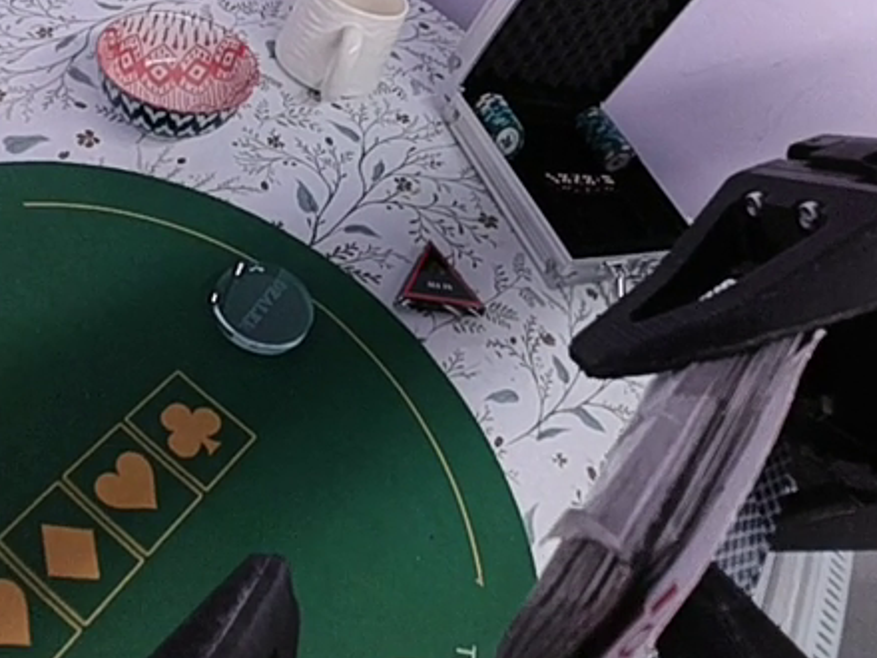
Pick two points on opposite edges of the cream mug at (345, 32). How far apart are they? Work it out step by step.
Physical span ≈ 9.1 cm
Opposite edges: (293, 6), (390, 55)
Apparent span = sqrt((390 - 293)^2 + (55 - 6)^2) = 109 px
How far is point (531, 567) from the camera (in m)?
0.353
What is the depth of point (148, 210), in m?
0.389
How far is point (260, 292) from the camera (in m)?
0.386
